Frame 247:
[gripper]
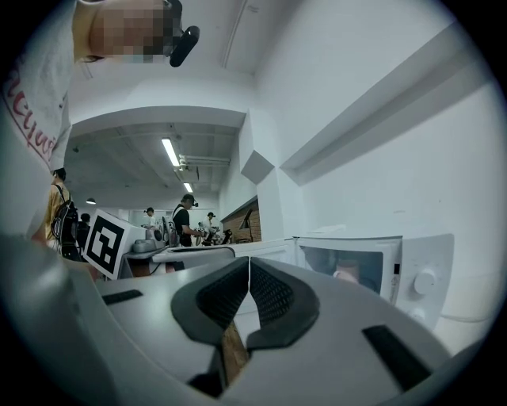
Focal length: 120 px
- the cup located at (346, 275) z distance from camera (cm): 27.7
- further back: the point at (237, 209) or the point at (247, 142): point at (237, 209)
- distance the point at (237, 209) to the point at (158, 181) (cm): 451.7
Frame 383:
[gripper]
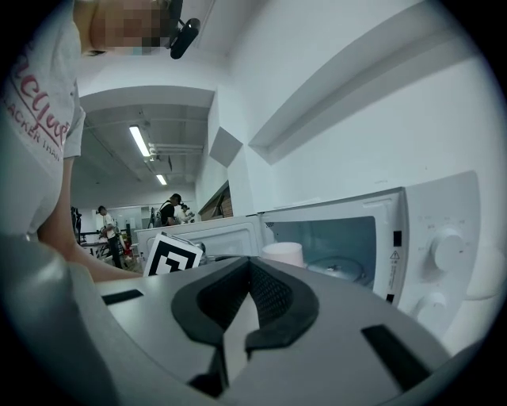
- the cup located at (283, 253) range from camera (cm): 20.2
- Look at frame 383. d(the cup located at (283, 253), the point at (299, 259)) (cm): 3.8
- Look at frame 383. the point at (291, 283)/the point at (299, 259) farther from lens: point at (299, 259)
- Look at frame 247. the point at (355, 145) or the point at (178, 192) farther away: point at (178, 192)
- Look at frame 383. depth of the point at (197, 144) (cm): 301.1
